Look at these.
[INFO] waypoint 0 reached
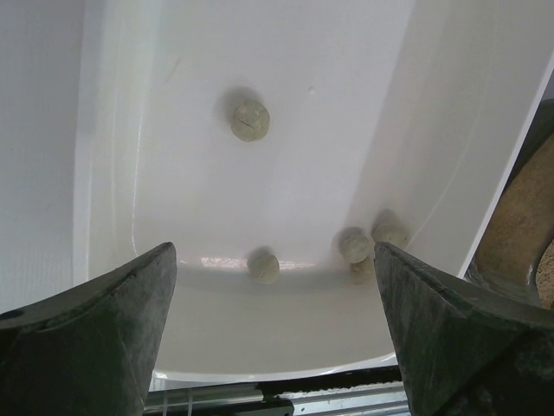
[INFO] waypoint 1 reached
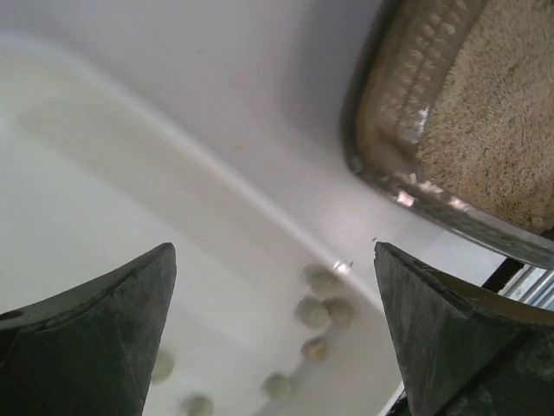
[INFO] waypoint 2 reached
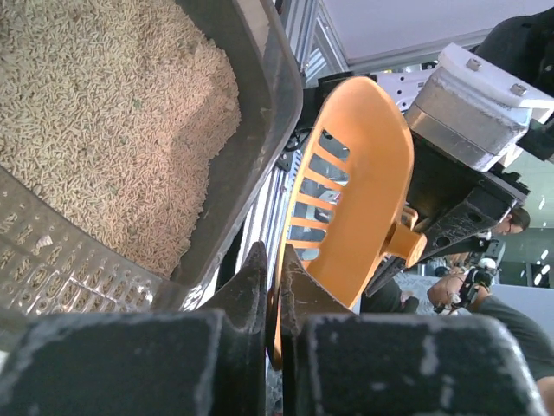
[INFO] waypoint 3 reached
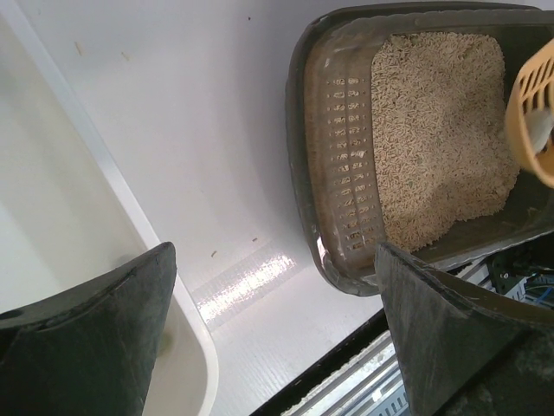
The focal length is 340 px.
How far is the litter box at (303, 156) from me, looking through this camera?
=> The camera is 27.5 centimeters from the litter box at (303, 156).
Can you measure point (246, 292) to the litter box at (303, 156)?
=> About 15.5 centimeters, straight-line.
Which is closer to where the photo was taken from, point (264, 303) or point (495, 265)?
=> Point (264, 303) sits closer.
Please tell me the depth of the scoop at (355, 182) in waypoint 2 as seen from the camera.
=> Looks like 18.8 centimeters.
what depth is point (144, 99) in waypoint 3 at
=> I'd estimate 28.2 centimeters.
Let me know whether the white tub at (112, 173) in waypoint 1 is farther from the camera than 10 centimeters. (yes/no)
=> yes
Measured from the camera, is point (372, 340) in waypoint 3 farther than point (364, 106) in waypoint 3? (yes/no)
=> yes
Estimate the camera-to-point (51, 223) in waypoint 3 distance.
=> It's roughly 26.7 centimeters from the lens.
